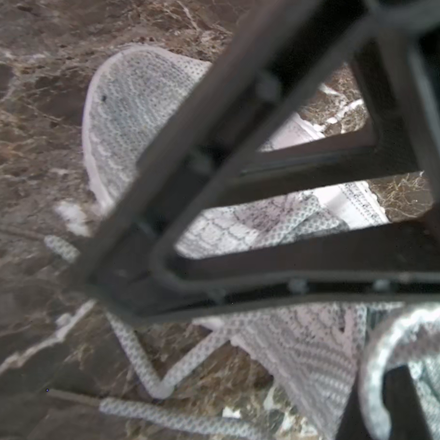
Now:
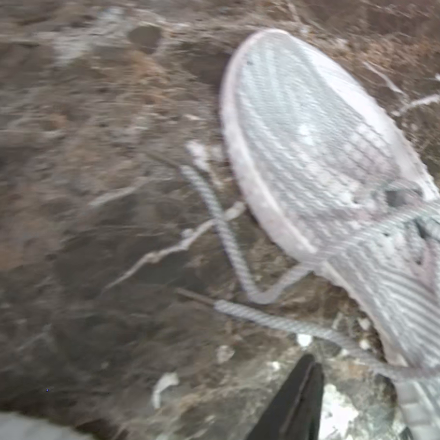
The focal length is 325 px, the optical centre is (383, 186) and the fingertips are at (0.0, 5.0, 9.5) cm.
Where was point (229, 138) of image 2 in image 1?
[97, 195]
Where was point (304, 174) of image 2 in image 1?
[184, 233]
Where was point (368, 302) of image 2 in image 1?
[285, 386]
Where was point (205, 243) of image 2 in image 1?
[88, 327]
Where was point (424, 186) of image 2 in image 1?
[355, 214]
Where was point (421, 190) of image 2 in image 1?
[345, 223]
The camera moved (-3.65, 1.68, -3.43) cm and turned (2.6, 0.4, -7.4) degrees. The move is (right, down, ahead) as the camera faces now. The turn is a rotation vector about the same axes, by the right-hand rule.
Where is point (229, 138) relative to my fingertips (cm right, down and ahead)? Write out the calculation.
In image 1: (97, 195)
Lens distortion: small
With the camera's turn undone = (97, 195) rotated by (-2.6, -0.4, 7.4) degrees = (93, 173)
Shift in x = 93 - 229 = -136 px
Pixels from centre = 93 - 383 = -290 px
Depth = (focal length * move right - pixels from centre * move ahead) / shift = (325 * (-3.65) - (-290) * (-3.43)) / (-136) = (-1186.25 - 994.7) / (-136) = -2180.95 / (-136) = 16.0 cm
Right of the camera ≈ -7.6 cm
Down from the camera ≈ -2.2 cm
Offset = (right, down, depth) - fingertips = (-7.6, -2.2, 16.0) - (0.0, 5.0, 9.5) = (-7.6, -7.2, 6.5) cm
If I closed now, would that point be between the fingertips? no
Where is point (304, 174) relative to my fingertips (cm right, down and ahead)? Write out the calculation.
In image 1: (184, 233)
Lens distortion: small
With the camera's turn undone = (184, 233) rotated by (-2.6, -0.4, 7.4) degrees = (174, 222)
Shift in x = 174 - 304 = -130 px
Pixels from centre = 174 - 383 = -209 px
Depth = (focal length * move right - pixels from centre * move ahead) / shift = (325 * (-3.65) - (-209) * (-3.43)) / (-130) = (-1186.25 - 716.87) / (-130) = -1903.12 / (-130) = 14.6 cm
Right of the camera = (x - centre x) * depth / focal length = (304 - 383) * 14.6 / 325 = -3.5 cm
Down from the camera = (y - centre y) * depth / focal length = (174 - 186) * 14.6 / 325 = -0.5 cm
Offset = (right, down, depth) - fingertips = (-3.5, -0.5, 14.6) - (0.0, 5.0, 9.5) = (-3.5, -5.5, 5.1) cm
If I closed now, would that point be between the fingertips? no
